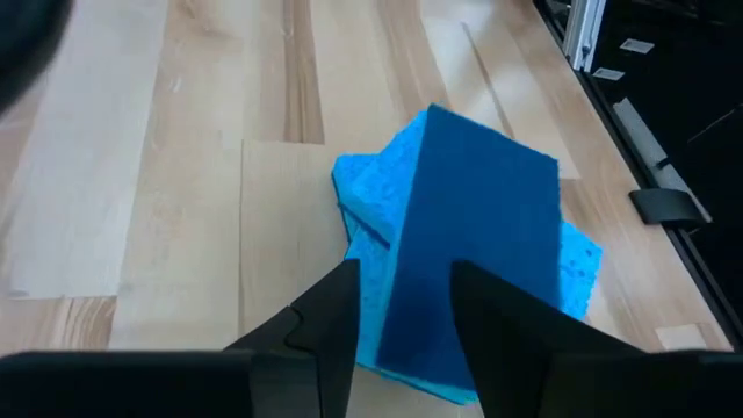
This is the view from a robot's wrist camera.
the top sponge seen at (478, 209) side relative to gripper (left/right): right
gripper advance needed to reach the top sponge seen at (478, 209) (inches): 1.1
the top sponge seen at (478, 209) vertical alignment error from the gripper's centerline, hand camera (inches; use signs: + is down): -0.4
